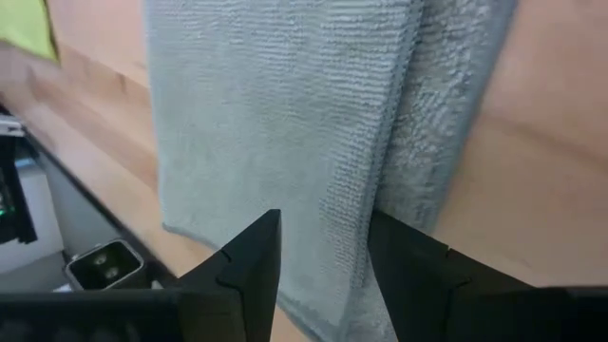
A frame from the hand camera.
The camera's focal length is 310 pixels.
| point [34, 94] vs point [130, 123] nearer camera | Point [130, 123]. |
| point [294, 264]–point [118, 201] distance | 22.5 cm. |
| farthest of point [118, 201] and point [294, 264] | Point [118, 201]. |
